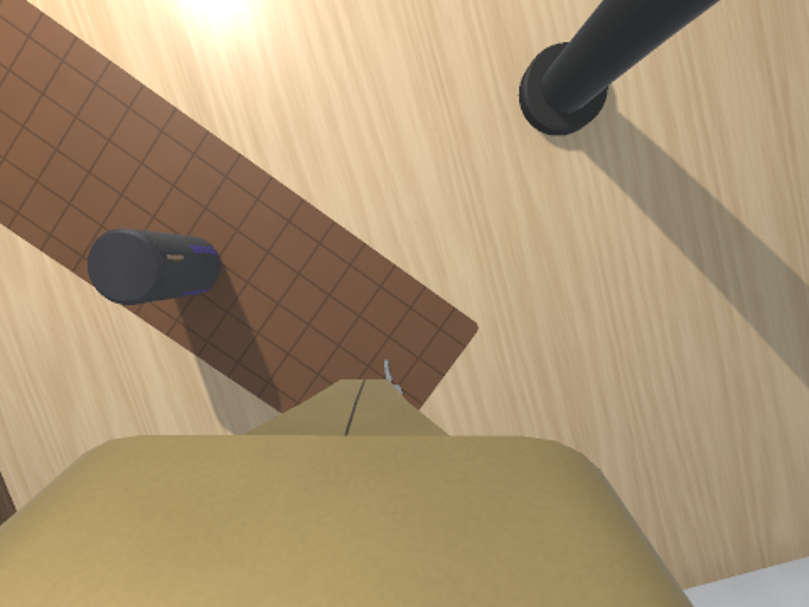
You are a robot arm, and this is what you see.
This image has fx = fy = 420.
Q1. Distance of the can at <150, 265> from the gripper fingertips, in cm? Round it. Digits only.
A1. 31

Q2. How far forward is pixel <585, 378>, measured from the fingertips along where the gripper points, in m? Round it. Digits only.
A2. 0.34

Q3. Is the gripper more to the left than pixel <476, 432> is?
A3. yes

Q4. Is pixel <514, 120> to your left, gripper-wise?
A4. no

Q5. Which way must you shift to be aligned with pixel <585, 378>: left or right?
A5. right

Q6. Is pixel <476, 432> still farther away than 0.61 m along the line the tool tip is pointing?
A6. no

